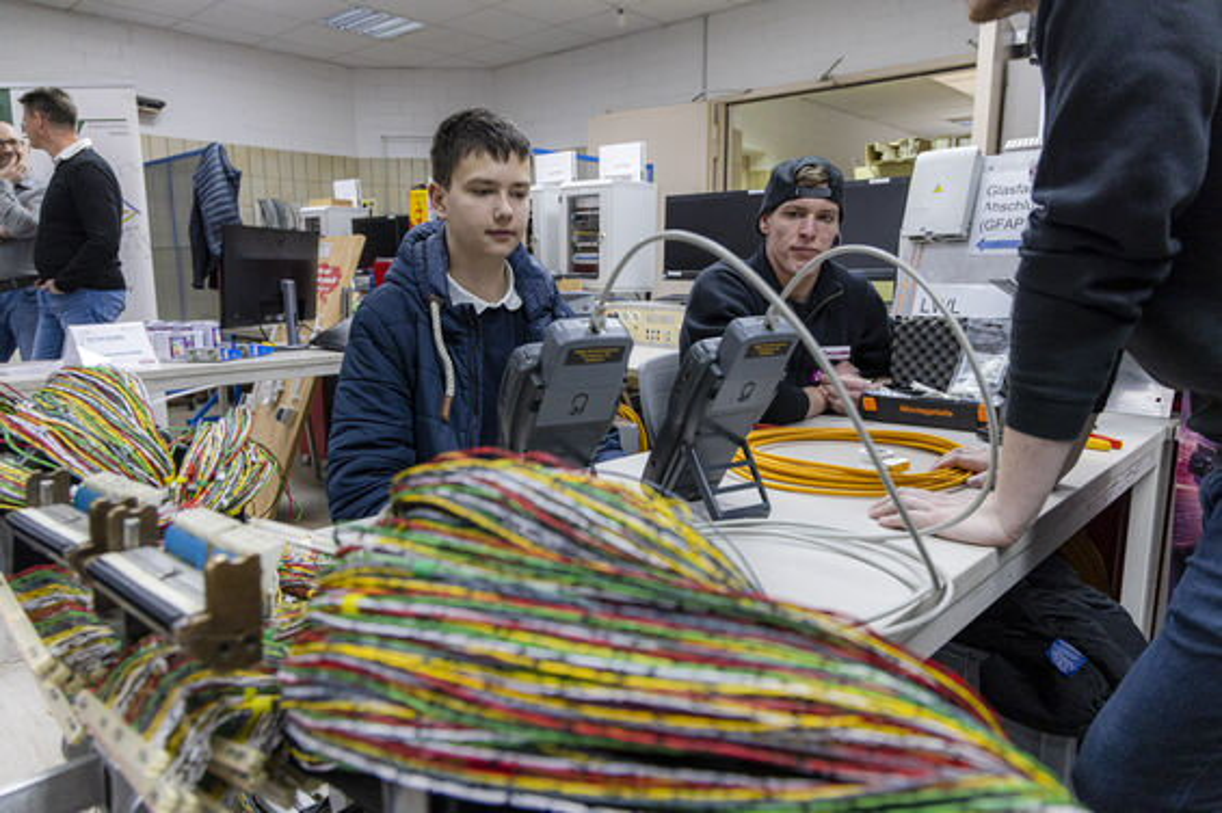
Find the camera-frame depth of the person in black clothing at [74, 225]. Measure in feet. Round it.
about 13 ft
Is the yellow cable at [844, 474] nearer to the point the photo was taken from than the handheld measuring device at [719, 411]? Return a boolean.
false
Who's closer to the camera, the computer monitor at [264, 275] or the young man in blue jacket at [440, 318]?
the young man in blue jacket
